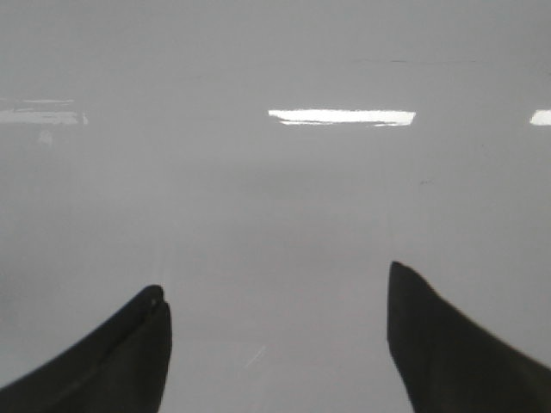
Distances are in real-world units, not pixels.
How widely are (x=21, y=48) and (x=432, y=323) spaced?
412 mm

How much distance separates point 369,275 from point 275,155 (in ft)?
0.436

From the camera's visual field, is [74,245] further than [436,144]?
Yes

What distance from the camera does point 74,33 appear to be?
36.9 centimetres

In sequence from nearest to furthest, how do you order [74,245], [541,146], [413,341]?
[413,341] < [541,146] < [74,245]

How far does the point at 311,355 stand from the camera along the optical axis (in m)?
0.385

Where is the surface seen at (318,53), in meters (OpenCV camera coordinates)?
(0.037, -0.118, 0.350)

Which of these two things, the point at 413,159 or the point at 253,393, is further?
the point at 253,393

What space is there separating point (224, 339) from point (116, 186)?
0.559 feet

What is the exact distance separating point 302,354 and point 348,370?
4.3cm

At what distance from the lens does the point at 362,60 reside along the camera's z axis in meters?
0.347

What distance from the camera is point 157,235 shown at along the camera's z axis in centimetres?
38.5

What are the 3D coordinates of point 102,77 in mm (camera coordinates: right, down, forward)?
(-149, -103, 372)

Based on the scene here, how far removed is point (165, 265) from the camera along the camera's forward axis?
38.8 centimetres

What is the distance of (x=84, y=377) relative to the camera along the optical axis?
7.2 centimetres

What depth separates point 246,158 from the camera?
1.206 feet

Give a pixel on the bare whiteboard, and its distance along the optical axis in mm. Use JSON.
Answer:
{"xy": [275, 198], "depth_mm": 369}

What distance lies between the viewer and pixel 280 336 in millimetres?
385
